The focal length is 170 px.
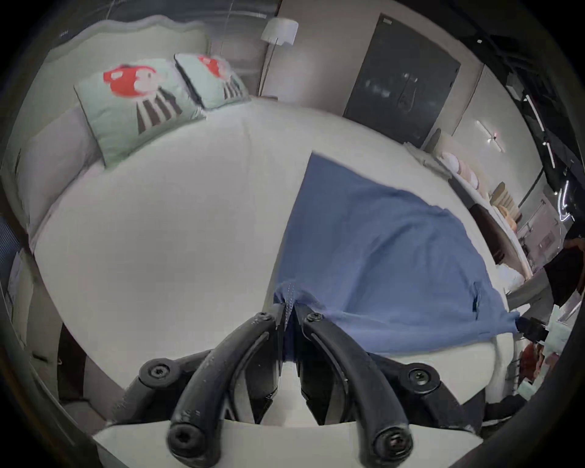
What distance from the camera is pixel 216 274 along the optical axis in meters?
0.189

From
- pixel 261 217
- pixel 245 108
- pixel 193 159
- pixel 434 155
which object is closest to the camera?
pixel 261 217

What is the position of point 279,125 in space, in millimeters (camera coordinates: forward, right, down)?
(566, -49, -402)

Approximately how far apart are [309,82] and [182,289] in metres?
2.875

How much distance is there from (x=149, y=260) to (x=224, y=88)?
0.904 metres

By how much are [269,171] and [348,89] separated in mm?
2647

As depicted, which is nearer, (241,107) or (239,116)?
(239,116)

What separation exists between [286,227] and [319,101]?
2.730 m

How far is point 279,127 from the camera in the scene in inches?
21.59

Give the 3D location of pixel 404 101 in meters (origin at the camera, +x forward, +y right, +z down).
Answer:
(1.753, 1.705, -2.021)

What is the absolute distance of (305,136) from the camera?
20.94 inches

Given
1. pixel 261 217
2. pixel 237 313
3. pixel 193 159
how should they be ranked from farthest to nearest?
pixel 193 159
pixel 261 217
pixel 237 313

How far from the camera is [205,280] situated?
7.16 inches

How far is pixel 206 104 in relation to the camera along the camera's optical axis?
583mm

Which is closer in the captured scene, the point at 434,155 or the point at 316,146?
the point at 316,146

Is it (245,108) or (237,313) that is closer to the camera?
(237,313)

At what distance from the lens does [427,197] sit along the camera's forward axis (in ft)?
1.661

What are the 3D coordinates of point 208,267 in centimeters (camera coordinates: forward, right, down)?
(19.2, -10.2, 4.1)

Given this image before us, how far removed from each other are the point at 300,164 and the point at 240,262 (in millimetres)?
282

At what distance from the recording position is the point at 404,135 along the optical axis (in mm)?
2167

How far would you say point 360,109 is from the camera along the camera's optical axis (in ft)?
6.784

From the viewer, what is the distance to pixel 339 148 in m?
0.538

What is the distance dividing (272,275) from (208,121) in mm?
607
